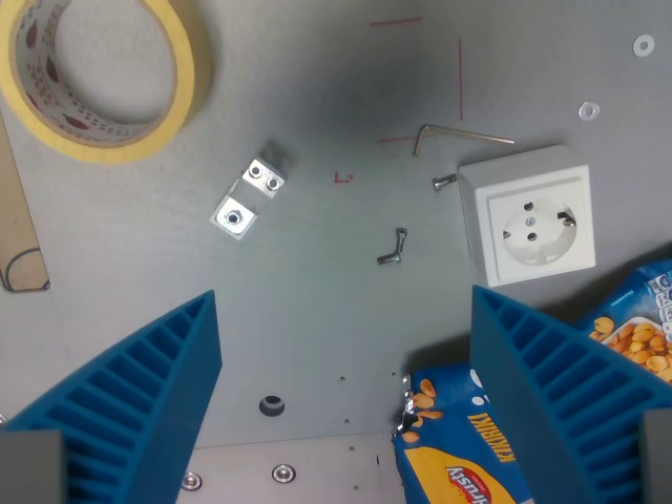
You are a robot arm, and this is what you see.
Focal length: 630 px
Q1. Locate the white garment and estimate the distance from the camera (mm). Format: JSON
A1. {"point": null, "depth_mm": null}

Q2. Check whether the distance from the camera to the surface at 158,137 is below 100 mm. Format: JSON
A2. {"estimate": false}

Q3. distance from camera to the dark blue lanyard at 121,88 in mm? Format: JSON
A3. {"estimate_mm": null}

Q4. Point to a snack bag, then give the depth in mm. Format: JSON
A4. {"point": [462, 441], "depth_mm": 428}

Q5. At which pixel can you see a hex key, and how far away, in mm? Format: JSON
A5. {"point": [477, 135], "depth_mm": 383}

